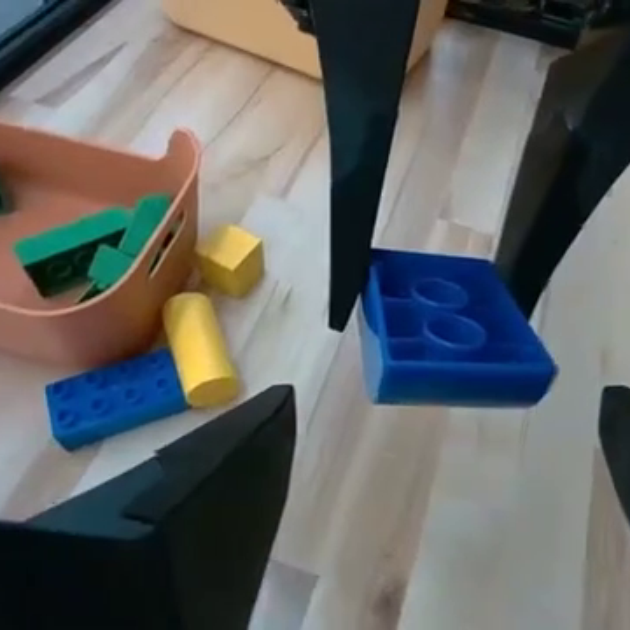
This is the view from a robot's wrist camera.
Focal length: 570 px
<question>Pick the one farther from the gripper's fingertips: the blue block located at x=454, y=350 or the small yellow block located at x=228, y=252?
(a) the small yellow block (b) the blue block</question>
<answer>a</answer>
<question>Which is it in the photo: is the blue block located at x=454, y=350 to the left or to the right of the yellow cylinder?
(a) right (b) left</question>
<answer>a</answer>
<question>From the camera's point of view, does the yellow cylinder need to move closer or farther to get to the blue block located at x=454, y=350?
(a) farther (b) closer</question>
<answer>b</answer>
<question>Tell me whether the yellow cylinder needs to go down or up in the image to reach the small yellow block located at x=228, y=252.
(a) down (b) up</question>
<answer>b</answer>
